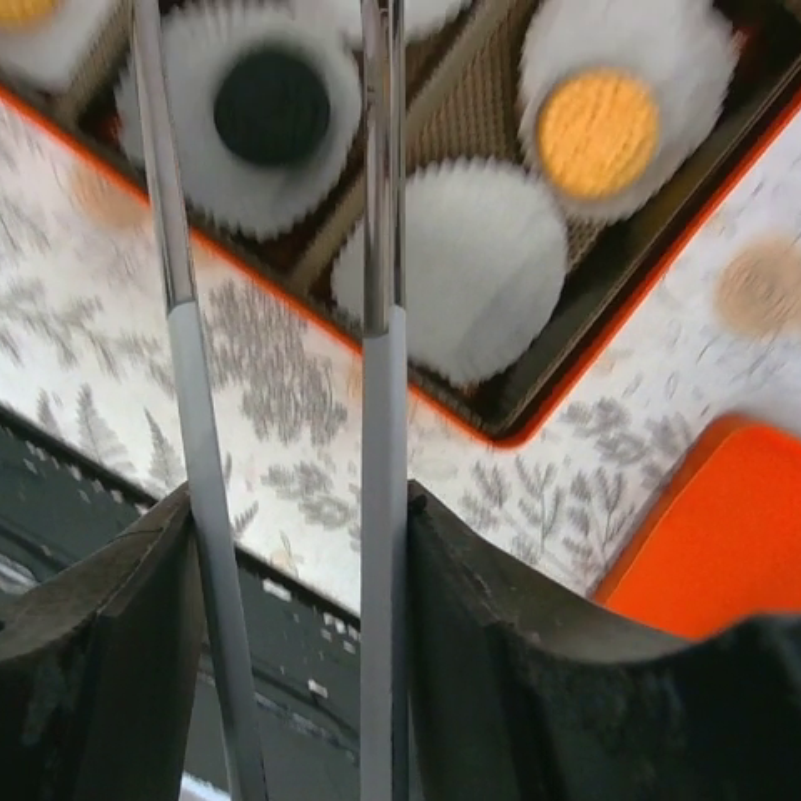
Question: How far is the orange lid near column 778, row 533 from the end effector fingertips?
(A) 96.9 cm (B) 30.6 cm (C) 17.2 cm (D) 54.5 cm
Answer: B

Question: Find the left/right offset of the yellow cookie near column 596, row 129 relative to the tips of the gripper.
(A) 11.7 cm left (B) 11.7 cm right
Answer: B

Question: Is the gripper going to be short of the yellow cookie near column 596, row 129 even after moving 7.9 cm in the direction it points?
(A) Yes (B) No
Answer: A

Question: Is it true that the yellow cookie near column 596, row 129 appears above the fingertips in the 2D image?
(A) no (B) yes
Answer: B

